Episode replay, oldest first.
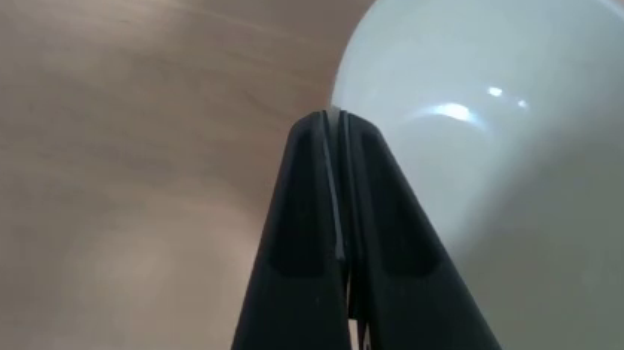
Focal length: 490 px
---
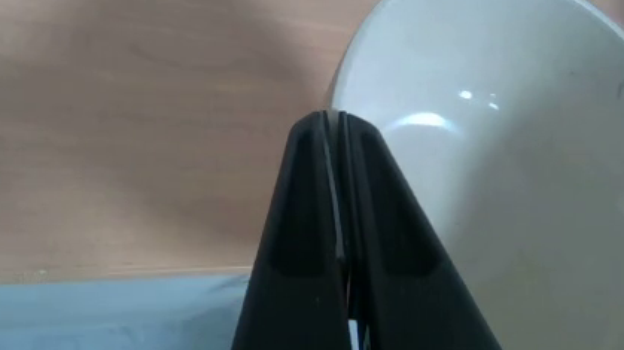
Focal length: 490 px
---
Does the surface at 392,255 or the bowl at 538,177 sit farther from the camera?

the bowl at 538,177

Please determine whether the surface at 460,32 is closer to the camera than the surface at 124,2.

yes

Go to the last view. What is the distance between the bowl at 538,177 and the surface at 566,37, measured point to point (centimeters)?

5.4cm

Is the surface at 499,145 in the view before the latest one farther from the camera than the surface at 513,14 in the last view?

yes

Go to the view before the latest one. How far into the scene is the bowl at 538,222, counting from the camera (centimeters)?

19.6cm

